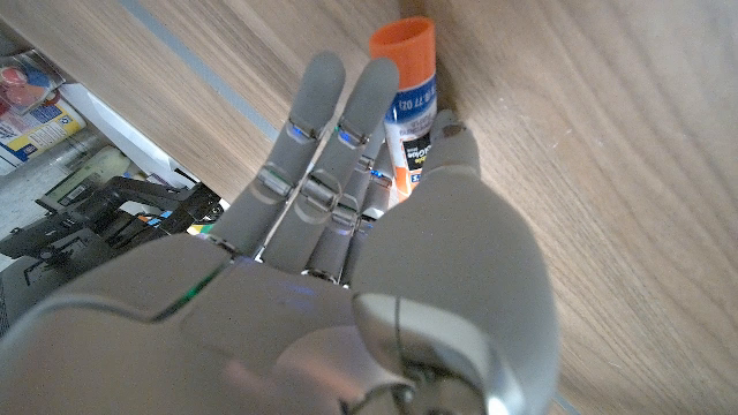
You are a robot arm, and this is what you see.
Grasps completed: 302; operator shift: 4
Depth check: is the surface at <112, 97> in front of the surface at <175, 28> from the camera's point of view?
no

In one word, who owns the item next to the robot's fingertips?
Unknown

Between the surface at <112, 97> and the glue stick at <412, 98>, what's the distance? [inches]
17.3 inches

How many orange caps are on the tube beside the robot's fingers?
Just one

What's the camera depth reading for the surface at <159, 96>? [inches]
10.9 inches

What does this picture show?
A grey robotic hand reaches toward a glue stick with an orange cap on a wood-grain surface, with assorted items off to the left.

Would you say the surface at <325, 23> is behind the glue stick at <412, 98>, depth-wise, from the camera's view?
yes

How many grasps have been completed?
302 grasps

